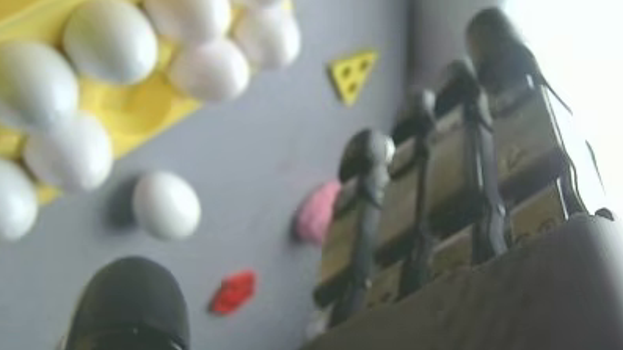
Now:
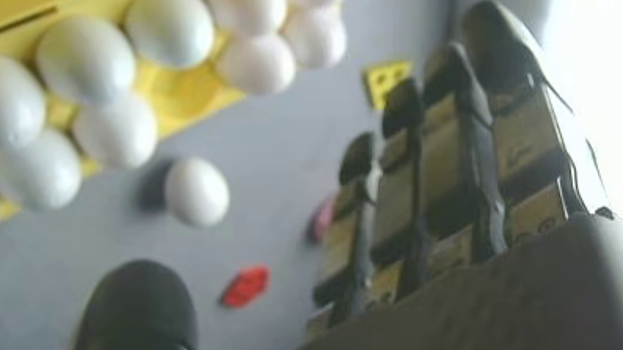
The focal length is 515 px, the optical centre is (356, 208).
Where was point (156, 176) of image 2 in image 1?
[122, 193]
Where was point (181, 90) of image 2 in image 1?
[134, 104]
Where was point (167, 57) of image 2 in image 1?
[110, 75]
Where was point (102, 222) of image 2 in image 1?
[72, 246]
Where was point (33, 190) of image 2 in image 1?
out of view
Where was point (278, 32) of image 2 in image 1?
[226, 36]
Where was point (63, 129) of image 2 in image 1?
[13, 158]
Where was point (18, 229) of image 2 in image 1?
out of view
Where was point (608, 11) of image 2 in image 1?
out of view
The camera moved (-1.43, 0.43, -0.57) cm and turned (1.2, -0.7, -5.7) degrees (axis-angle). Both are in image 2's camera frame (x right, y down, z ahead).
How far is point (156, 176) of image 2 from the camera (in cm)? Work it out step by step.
In image 1: (122, 193)
Lens distortion: small
Corrected for the turn = (122, 193) rotated by (-1.2, 0.7, 5.7) degrees = (132, 181)
Parallax in x = 132 - 156 = -24 px
Pixels from centre = 132 - 356 = -224 px
Depth = (focal length × move right - pixels from centre × move ahead) / parallax = (515 × (-1.43) - (-224) × (-0.57)) / (-24) = (-736.45 - 127.68) / (-24) = -864.13 / (-24) = 36.0 cm
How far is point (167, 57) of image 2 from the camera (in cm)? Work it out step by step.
In image 1: (110, 75)
Lens distortion: small
Corrected for the turn = (110, 75) rotated by (-1.2, 0.7, 5.7) degrees = (133, 64)
Parallax in x = 133 - 167 = -34 px
Pixels from centre = 133 - 356 = -223 px
Depth = (focal length × move right - pixels from centre × move ahead) / parallax = (515 × (-1.43) - (-223) × (-0.57)) / (-34) = (-736.45 - 127.11) / (-34) = -863.56 / (-34) = 25.4 cm
